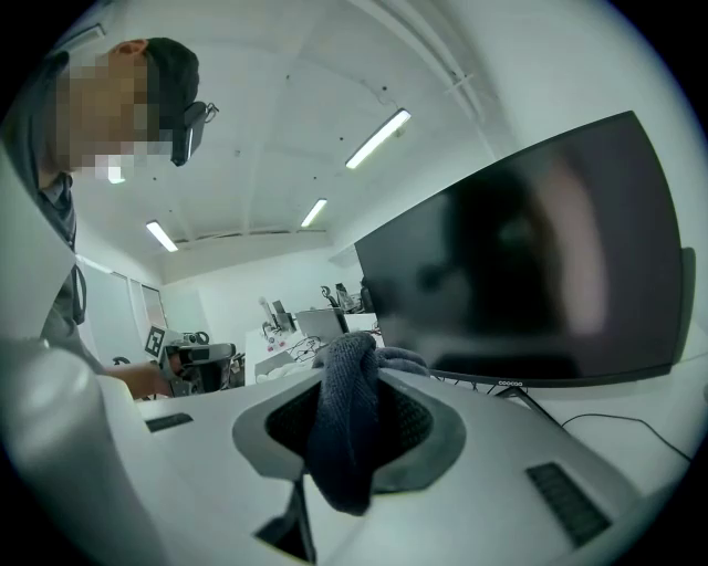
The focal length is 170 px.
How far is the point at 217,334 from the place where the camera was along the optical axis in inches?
123.92

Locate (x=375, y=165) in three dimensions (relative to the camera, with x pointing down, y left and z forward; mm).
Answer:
(-2327, -419, 2854)

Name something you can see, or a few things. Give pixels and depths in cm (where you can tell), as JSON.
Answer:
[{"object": "dark monitor", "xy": [531, 265]}, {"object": "cloth", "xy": [343, 431], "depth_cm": 7.0}]

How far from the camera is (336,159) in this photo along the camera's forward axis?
8.457ft

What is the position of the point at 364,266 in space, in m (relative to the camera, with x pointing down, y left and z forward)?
(-0.045, -0.027, 0.436)

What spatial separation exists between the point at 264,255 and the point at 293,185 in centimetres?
201.1

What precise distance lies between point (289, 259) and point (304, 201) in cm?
159.8

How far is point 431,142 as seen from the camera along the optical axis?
216.8 cm

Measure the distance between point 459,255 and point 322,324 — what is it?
2.957 ft

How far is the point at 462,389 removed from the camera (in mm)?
64

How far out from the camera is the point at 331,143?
2187 mm

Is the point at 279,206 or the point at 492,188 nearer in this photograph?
the point at 492,188

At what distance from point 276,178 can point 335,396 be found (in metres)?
3.53

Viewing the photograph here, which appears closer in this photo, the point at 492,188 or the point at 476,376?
the point at 492,188

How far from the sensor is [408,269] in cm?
33.0

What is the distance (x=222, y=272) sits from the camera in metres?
3.44

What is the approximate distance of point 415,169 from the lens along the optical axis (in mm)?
2589

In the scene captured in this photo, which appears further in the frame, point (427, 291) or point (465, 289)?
point (427, 291)
